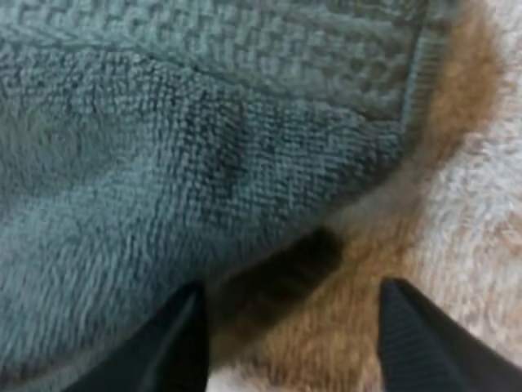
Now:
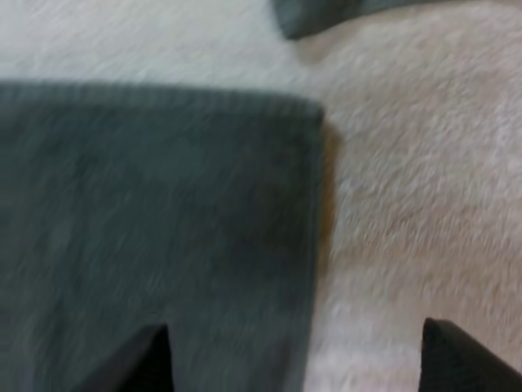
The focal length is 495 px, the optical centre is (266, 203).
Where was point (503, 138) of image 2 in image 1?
out of view
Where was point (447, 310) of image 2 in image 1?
out of view
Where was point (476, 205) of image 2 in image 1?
out of view
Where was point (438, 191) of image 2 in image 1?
out of view
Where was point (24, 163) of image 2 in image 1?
out of view
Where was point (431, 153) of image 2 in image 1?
out of view
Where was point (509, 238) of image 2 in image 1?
out of view
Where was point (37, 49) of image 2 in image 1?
out of view
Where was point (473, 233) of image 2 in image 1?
out of view
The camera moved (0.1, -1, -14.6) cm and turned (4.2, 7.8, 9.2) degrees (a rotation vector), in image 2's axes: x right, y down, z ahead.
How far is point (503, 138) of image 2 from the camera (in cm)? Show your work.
In image 1: out of view, so can't triangulate
Depth ≈ 29.7 cm
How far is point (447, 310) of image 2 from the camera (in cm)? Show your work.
In image 1: out of view, so can't triangulate
Depth ≈ 29.0 cm
